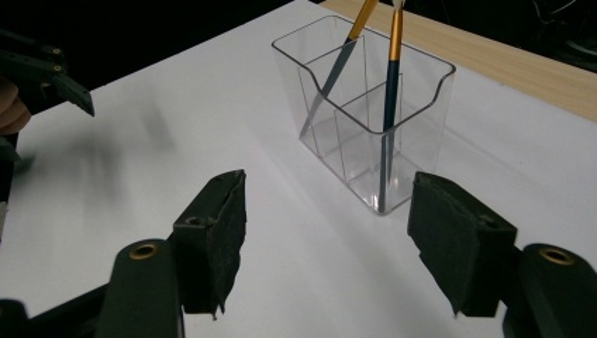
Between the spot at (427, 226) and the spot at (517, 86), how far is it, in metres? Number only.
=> 0.331
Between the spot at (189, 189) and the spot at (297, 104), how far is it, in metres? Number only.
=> 0.135
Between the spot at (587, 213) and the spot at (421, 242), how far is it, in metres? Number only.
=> 0.194
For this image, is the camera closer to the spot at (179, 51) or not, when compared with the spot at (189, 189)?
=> no
